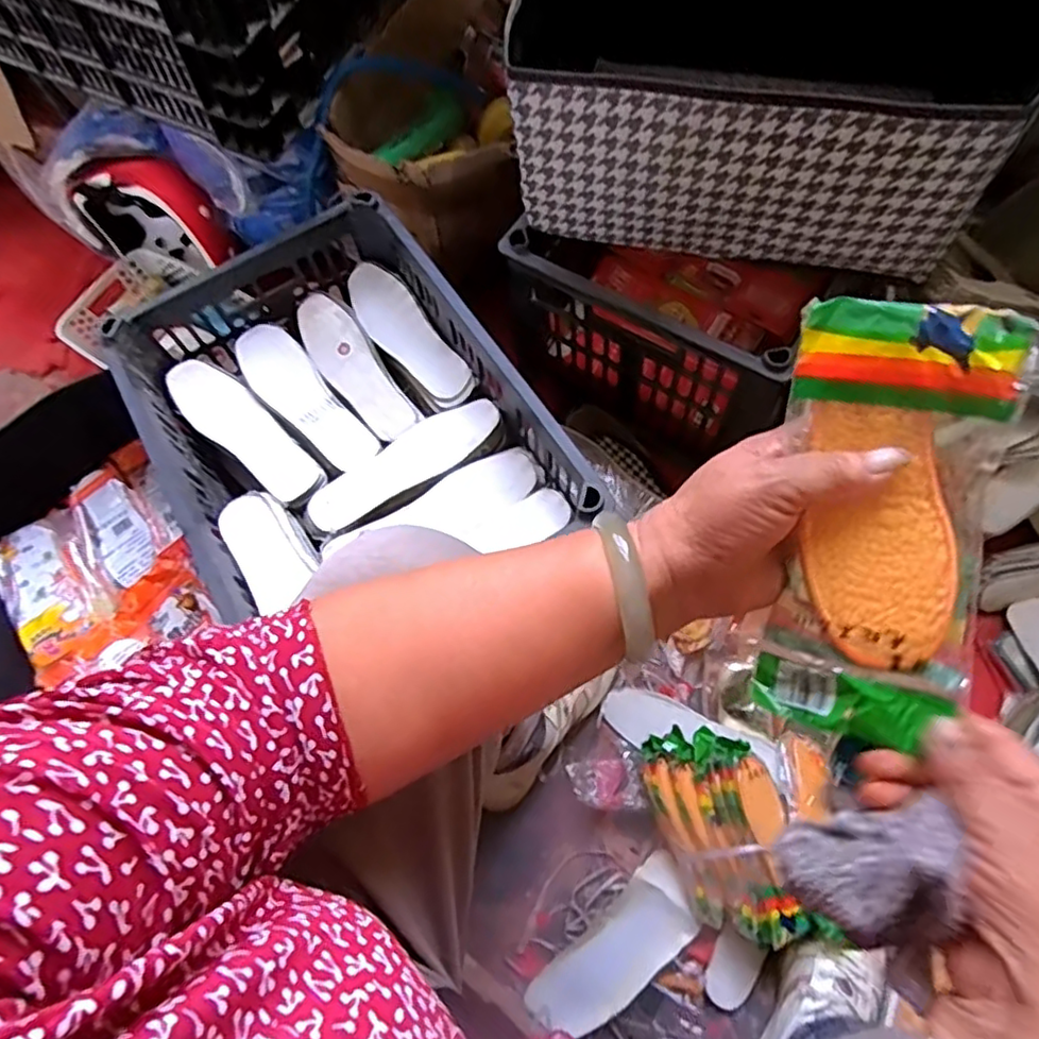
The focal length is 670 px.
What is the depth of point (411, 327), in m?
0.767
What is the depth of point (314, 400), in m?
0.749
